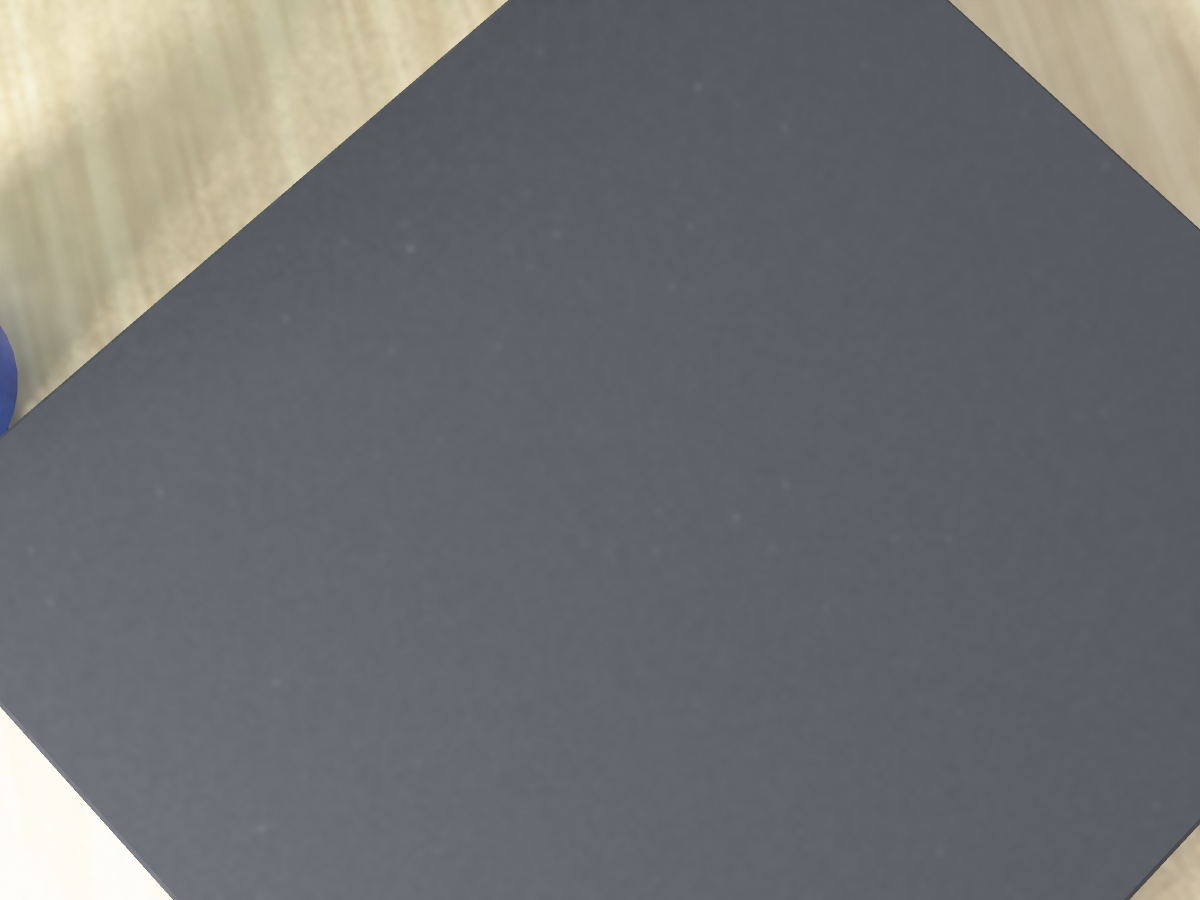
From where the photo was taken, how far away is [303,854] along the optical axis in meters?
0.32

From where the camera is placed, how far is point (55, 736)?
32.4 centimetres

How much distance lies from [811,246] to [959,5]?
0.346 feet

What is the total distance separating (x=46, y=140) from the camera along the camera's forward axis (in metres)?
0.41

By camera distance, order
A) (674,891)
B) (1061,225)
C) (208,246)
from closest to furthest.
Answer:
(674,891), (1061,225), (208,246)

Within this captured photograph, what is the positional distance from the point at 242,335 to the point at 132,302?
7.0 cm

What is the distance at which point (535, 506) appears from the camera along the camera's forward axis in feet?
1.10

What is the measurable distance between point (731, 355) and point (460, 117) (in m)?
0.07

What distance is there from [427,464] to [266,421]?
0.096ft

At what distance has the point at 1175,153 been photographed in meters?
0.42

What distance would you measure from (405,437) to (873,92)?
0.353ft

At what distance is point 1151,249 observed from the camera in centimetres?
35.1

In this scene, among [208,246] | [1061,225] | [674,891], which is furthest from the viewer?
[208,246]

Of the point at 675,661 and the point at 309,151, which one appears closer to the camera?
the point at 675,661

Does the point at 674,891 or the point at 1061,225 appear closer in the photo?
the point at 674,891

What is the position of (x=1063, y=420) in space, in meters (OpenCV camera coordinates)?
(0.082, -0.005, 0.343)

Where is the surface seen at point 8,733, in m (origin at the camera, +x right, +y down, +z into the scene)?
(-0.116, 0.056, 0.380)

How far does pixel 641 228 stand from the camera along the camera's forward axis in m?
0.35

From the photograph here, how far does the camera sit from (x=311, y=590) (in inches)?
13.04

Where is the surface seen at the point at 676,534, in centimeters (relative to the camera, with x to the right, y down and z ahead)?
(1.3, 1.5, 33.5)

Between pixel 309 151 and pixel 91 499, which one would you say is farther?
pixel 309 151

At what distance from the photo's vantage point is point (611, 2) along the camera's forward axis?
361mm

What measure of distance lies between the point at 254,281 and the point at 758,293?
0.296 feet
